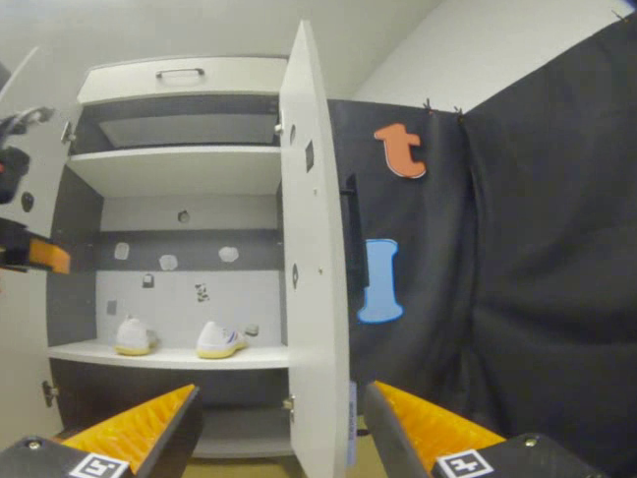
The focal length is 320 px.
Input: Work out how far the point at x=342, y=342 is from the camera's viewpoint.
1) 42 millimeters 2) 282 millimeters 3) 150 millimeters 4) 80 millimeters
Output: 2)
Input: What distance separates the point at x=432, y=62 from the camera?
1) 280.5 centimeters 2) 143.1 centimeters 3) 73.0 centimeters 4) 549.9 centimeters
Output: 2)
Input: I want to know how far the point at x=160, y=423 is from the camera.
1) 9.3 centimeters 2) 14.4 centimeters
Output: 1)
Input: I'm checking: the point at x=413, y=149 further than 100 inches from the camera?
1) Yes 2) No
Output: 2)
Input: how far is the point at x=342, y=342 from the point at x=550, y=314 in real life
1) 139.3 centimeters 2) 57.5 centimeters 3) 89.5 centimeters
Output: 3)
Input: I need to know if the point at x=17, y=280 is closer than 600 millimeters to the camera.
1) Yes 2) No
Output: 1)
